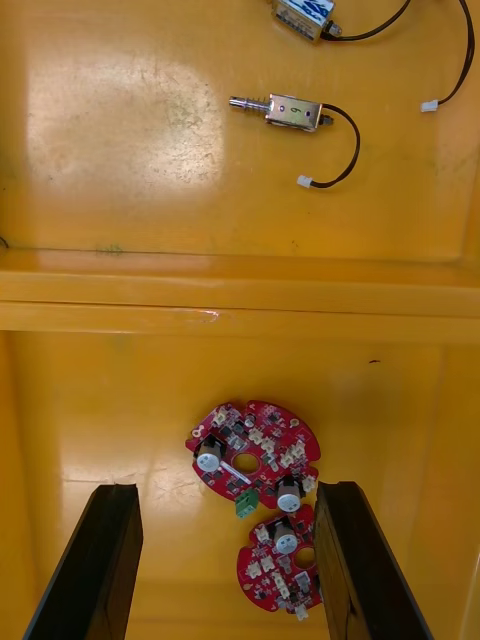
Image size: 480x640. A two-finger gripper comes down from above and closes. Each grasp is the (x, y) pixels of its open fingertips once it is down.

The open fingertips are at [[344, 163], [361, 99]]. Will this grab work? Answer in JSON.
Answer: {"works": false, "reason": "misses"}

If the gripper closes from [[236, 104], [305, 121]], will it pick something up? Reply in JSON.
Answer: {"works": false, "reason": "too_narrow"}

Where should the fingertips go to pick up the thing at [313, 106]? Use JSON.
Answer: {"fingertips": [[265, 144], [281, 78]]}

